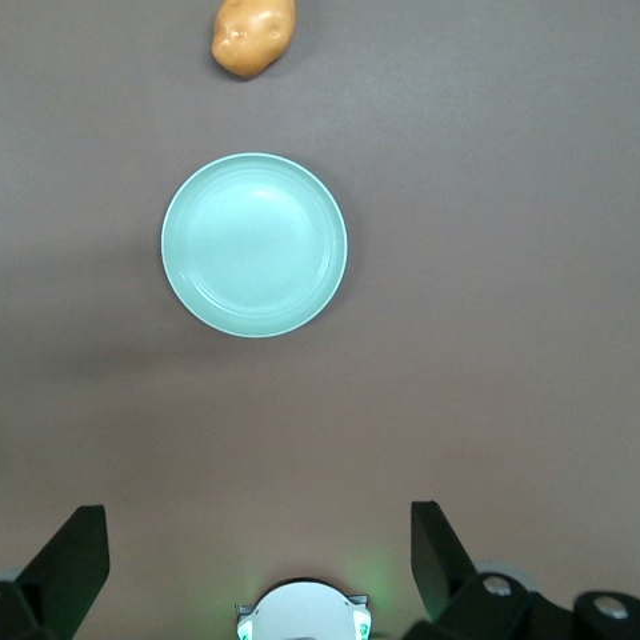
Input: The mint-green plate at [254, 246] won't move. To reach it, does the small orange-brown potato at [252, 36] go up or down in the image?
1) down
2) up
Output: 1) down
Input: Quick one: is the mint-green plate at [254, 246] right or left of the gripper in the frame?
1) left
2) right
Output: 1) left
Input: Should a helper move the small orange-brown potato at [252, 36] left or right, as seen here, to put it in line with the gripper?
1) left
2) right
Output: 2) right
